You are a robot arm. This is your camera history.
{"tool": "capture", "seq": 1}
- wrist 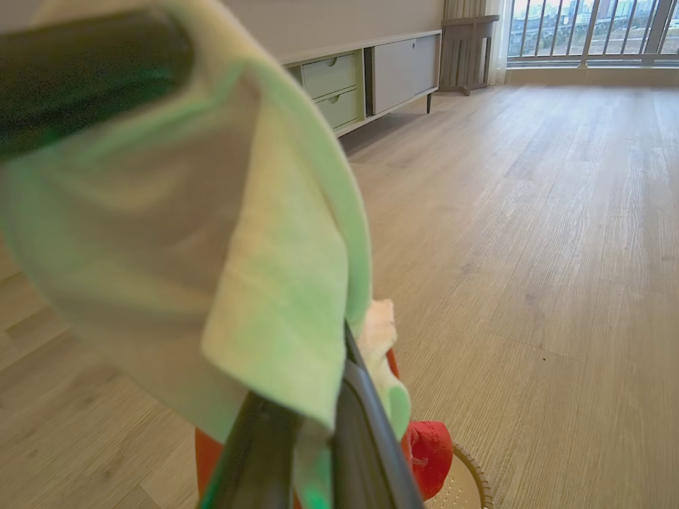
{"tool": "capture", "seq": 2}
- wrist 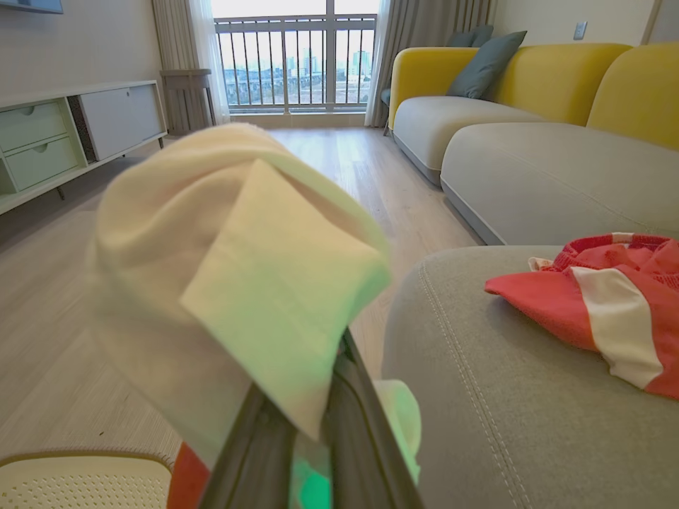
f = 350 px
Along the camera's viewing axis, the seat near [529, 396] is 0.30 m out.
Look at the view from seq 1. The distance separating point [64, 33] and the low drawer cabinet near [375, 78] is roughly 2.02 m.
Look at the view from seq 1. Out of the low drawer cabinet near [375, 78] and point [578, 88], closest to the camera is the low drawer cabinet near [375, 78].
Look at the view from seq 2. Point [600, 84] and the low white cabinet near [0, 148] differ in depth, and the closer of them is the low white cabinet near [0, 148].
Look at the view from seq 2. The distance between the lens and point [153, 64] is 3.04 m.
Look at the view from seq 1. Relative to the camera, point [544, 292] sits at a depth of 0.89 m.
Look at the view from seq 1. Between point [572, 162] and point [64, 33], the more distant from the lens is point [572, 162].
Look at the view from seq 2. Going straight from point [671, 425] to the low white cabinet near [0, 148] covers 1.82 m.
